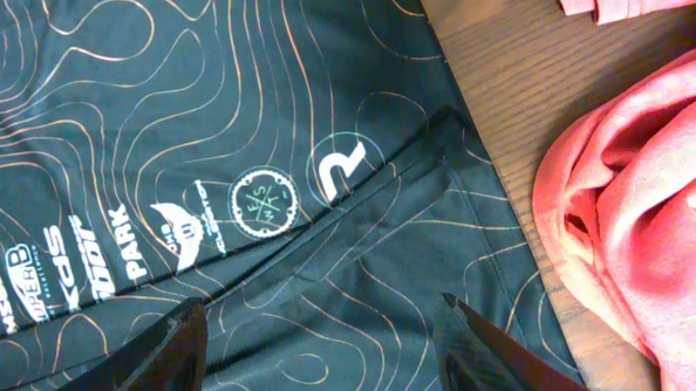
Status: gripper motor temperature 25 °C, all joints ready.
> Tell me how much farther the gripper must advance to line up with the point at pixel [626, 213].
About 0.073 meters along the axis.
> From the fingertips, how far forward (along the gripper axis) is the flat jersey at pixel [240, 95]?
I'd say 0.159 meters.
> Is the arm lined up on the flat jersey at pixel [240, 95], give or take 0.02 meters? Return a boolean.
false
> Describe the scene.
A dark fabric item with thin, wavy contour lines and white printed logos is spread over a wooden surface. Crumpled pinkish-red fabric lies to its right. Two dark gripper fingertips show at the bottom edge.
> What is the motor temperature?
The gripper motor temperature is 25 °C.
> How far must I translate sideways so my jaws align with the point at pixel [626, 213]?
That's 0.133 meters right.
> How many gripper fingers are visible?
Two gripper fingers are visible.
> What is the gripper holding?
The gripper does not appear to be holding anything; its fingers are apart with nothing gripped between them.
